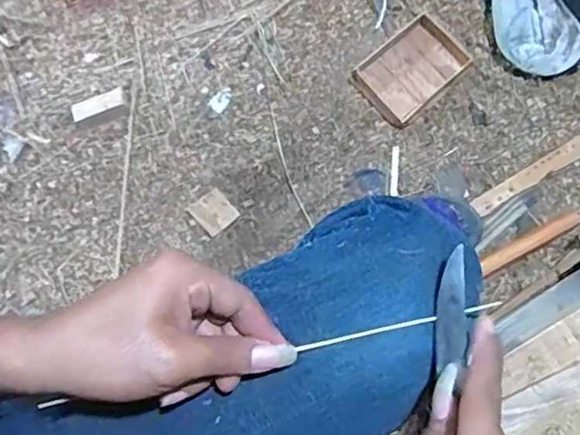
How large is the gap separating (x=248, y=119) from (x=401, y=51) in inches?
10.52

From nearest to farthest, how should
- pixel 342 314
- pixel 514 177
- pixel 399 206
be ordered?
pixel 342 314
pixel 399 206
pixel 514 177

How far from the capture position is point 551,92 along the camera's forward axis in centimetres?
93.3

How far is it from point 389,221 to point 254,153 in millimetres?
543

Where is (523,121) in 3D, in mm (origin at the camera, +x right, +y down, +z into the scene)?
(376, -154, 936)

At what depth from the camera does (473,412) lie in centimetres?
30.3

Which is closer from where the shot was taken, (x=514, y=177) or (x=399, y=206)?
(x=399, y=206)

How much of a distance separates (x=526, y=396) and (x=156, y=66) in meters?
0.75

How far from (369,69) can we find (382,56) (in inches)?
1.09

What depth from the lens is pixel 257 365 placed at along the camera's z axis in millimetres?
342

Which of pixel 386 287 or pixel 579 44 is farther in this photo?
pixel 579 44

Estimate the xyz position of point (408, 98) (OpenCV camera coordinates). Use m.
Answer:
(0.193, -0.191, 0.960)

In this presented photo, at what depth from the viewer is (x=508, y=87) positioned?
94.8 cm

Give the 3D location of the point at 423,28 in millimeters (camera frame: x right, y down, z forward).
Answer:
(215, -301, 960)

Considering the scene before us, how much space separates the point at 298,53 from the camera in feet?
3.27

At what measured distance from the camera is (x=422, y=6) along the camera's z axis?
0.99 m

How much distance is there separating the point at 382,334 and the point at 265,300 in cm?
7.8

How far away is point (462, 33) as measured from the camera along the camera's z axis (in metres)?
0.98

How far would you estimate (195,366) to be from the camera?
0.32 m

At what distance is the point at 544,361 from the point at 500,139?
45.5 centimetres

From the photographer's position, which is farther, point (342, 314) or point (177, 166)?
point (177, 166)

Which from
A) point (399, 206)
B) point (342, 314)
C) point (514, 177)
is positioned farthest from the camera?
point (514, 177)

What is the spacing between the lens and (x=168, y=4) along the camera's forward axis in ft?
3.42
